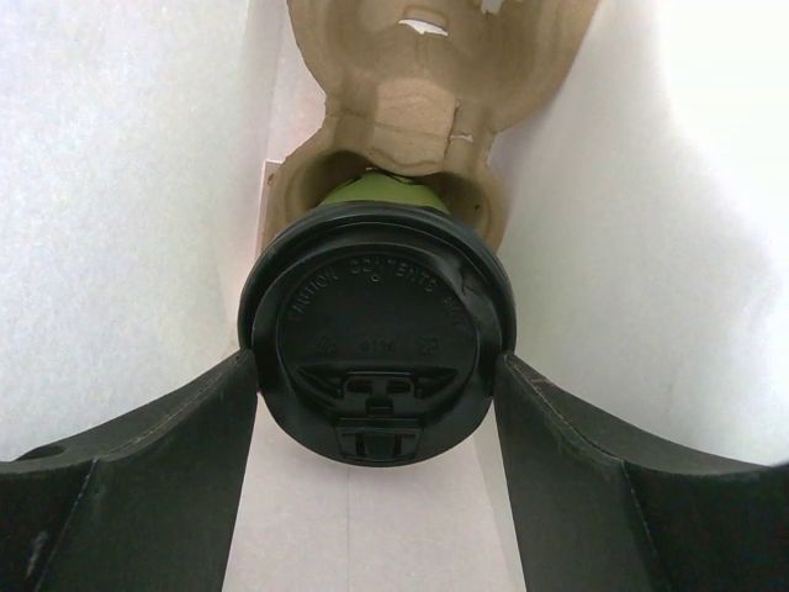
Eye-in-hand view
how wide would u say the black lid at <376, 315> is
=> I'd say 3.2 in.
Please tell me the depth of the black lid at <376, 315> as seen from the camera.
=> It's about 5.6 in away.
